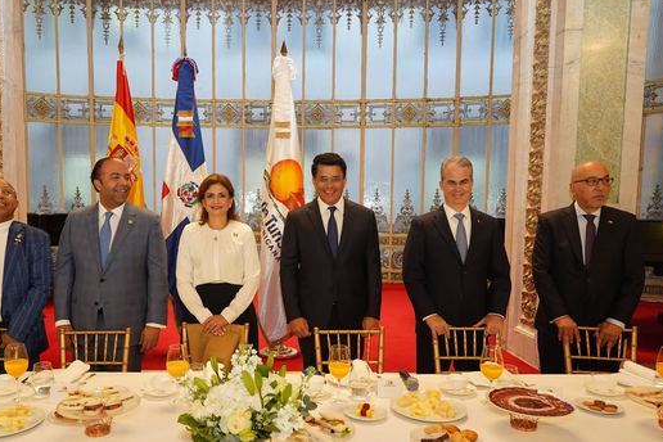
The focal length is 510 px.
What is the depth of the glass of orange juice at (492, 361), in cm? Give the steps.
Opposite edges: (488, 336), (494, 384)
Actual span ≈ 18.5 cm
Span in pixels = √((494 - 488)² + (384 - 336)²) = 48 px
Distance = focal length · actual span / span in pixels = 510 · 18.5 / 48 = 196.6 cm
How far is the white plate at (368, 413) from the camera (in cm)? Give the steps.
Opposite edges: (343, 411), (388, 412)
Actual span ≈ 15.7 cm
Span in pixels = √((388 - 343)² + (412 - 411)²) = 45 px
Distance = focal length · actual span / span in pixels = 510 · 15.7 / 45 = 177.9 cm
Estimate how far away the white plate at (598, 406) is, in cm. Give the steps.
Opposite edges: (573, 402), (624, 411)
Actual span ≈ 18.5 cm
Span in pixels = √((624 - 573)² + (411 - 402)²) = 52 px
Distance = focal length · actual span / span in pixels = 510 · 18.5 / 52 = 181.4 cm
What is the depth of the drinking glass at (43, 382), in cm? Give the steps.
Opposite edges: (44, 361), (40, 398)
Actual span ≈ 14.3 cm
Span in pixels = √((44 - 40)² + (398 - 361)²) = 37 px
Distance = focal length · actual span / span in pixels = 510 · 14.3 / 37 = 197.1 cm
